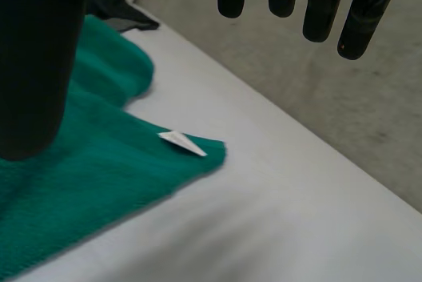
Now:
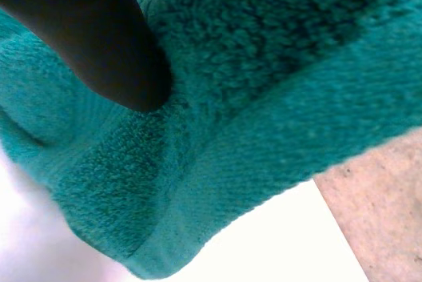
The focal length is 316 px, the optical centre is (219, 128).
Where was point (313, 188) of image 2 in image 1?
[355, 168]
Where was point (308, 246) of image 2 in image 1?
[381, 228]
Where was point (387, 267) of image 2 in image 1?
out of view
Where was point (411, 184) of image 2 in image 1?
out of view
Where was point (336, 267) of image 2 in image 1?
[420, 240]
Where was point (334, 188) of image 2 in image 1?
[376, 159]
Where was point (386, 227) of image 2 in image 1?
out of view
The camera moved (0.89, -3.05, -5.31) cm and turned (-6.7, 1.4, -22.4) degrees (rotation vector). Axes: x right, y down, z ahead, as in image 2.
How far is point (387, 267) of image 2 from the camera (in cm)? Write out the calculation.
Match in image 1: out of view, so can't triangulate
Estimated depth ≈ 61.4 cm
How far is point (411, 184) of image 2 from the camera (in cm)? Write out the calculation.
Match in image 1: out of view, so can't triangulate
Estimated depth ≈ 59.5 cm
